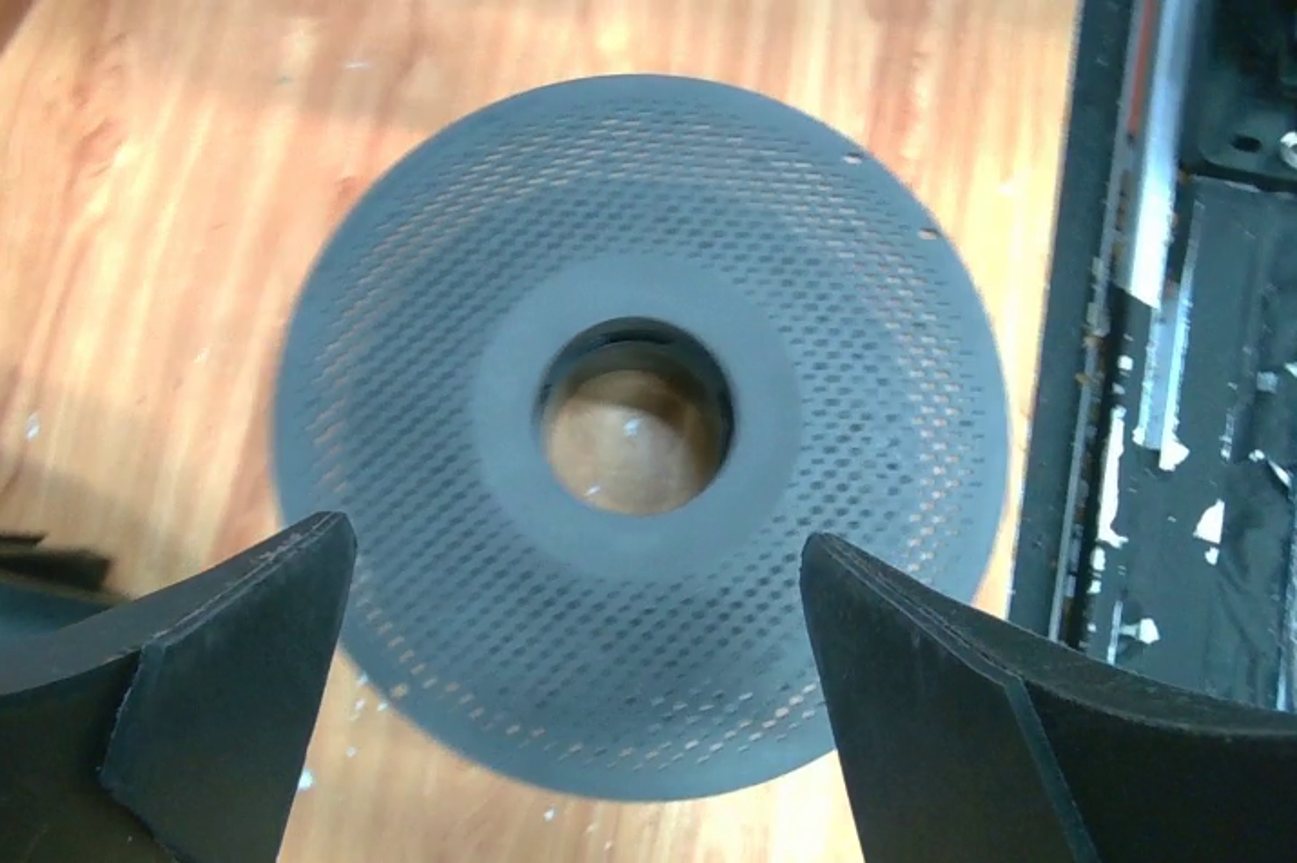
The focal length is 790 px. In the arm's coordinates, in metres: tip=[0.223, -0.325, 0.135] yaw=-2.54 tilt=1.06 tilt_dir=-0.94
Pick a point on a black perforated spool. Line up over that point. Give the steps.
Black perforated spool: pixel (572, 633)
Going straight down, the gripper lands at: (587, 555)
Error right in the picture ≈ -0.004 m
Error up in the picture ≈ -0.020 m
Picture right, in the arm's axes = (cos(yaw), sin(yaw)) = (cos(-2.54), sin(-2.54)) = (-0.824, -0.566)
Picture up, in the arm's axes = (-sin(yaw), cos(yaw)) = (0.566, -0.824)
Move = error right · picture right + error up · picture up = -0.004 · (-0.824, -0.566) + (-0.020) · (0.566, -0.824) = (-0.008, 0.019) m
New position = tip + move = (0.223, -0.325) + (-0.008, 0.019) = (0.215, -0.306) m
Distance to move = √((-0.008)² + 0.019²) = 0.021 m
Already lined up (within 0.02 m)? 0.021 ≥ 0.02, so no
